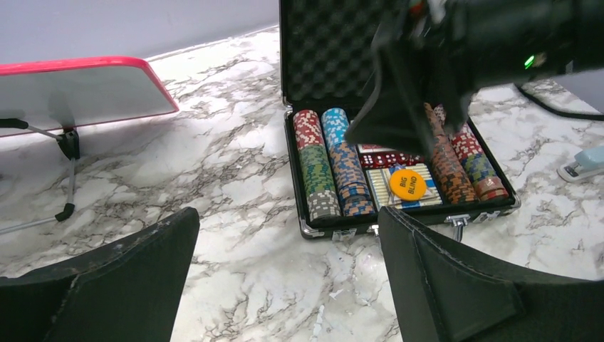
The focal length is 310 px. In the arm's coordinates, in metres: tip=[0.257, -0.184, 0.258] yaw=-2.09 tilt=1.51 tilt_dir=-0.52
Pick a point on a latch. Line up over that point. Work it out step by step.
Latch: pixel (458, 220)
Where the gripper would land: (284, 320)
Offset right in the picture ~ 0.218 m
Offset up in the picture ~ 0.112 m
Picture right, in the arm's axes = (cos(yaw), sin(yaw)) = (cos(-2.09), sin(-2.09)) = (-0.496, -0.868)
Picture up, in the arm's axes = (-sin(yaw), cos(yaw)) = (0.868, -0.496)
Move = offset right * picture right + offset up * picture up = 0.218 * (-0.496, -0.868) + 0.112 * (0.868, -0.496) = (-0.011, -0.245) m
New position = tip + move = (0.257, -0.184) + (-0.011, -0.245) = (0.246, -0.429) m
Distance to move = sqrt((-0.011)**2 + (-0.245)**2) = 0.245 m
Lined up to begin with (within 0.02 m)? 0.245 >= 0.02, so no
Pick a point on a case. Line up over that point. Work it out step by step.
Case: pixel (327, 26)
Where the gripper would land: (284, 320)
Offset right in the picture ~ 0.048 m
Offset up in the picture ~ 0.336 m
Picture right, in the arm's axes = (cos(yaw), sin(yaw)) = (cos(-2.09), sin(-2.09)) = (-0.496, -0.868)
Picture up, in the arm's axes = (-sin(yaw), cos(yaw)) = (0.868, -0.496)
Move = offset right * picture right + offset up * picture up = 0.048 * (-0.496, -0.868) + 0.336 * (0.868, -0.496) = (0.268, -0.208) m
New position = tip + move = (0.257, -0.184) + (0.268, -0.208) = (0.525, -0.392) m
Distance to move = sqrt(0.268**2 + (-0.208)**2) = 0.339 m
Lined up to begin with (within 0.02 m)? 0.339 >= 0.02, so no
